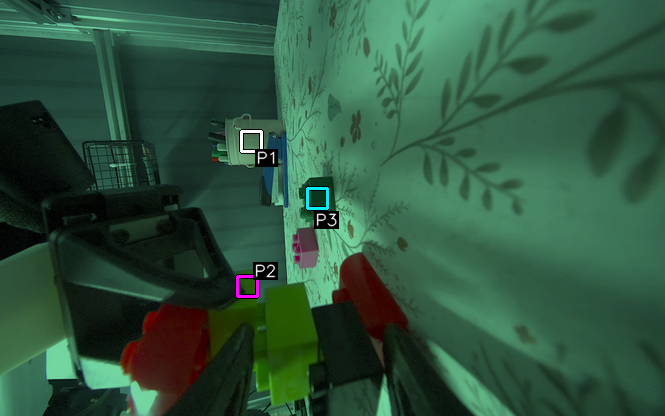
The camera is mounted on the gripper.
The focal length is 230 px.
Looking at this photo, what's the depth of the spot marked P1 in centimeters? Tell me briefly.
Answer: Looks like 47.0 cm.
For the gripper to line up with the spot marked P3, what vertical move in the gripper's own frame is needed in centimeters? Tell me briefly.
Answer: Target offset 1.1 cm up.
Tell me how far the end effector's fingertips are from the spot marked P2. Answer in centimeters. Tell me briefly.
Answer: Distance is 4.1 cm.
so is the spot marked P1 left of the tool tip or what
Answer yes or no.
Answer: Yes
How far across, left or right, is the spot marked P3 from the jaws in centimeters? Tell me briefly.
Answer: 0.5 cm to the left, roughly.
